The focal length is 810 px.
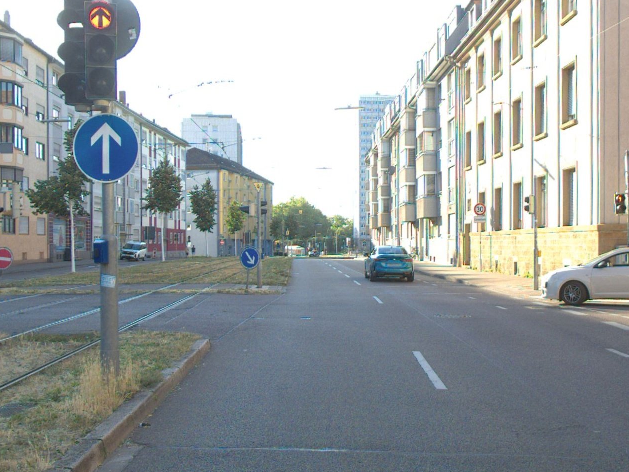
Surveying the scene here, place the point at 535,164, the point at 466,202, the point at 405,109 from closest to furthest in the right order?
the point at 535,164
the point at 466,202
the point at 405,109

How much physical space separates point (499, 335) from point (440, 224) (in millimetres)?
40032

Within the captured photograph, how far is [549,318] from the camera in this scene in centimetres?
1652

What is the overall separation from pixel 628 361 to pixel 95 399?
719cm

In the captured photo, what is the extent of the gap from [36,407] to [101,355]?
3.27 m

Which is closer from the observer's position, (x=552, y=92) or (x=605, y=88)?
(x=605, y=88)

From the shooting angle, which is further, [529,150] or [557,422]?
[529,150]

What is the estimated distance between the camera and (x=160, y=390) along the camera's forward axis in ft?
25.1

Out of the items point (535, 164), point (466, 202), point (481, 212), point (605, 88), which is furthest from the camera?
point (466, 202)

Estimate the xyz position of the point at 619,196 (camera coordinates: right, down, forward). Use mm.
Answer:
(8809, -1083, 23186)

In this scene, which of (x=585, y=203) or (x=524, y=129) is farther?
(x=524, y=129)

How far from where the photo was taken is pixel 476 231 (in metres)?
41.7

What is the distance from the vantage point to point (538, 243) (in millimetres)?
31249

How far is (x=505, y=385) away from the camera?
8817 millimetres

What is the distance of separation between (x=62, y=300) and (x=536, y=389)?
1550 cm

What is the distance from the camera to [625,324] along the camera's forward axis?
50.0ft

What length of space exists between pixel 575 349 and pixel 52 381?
24.5 ft

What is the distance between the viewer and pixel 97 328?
547 inches

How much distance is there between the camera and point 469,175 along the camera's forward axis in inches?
1741

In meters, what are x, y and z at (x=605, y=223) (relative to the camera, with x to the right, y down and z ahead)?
(9.10, -0.38, 25.07)

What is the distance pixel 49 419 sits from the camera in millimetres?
6465

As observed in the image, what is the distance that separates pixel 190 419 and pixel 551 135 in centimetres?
2548

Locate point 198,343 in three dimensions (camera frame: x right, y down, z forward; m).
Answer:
(-1.61, 1.43, 11.25)
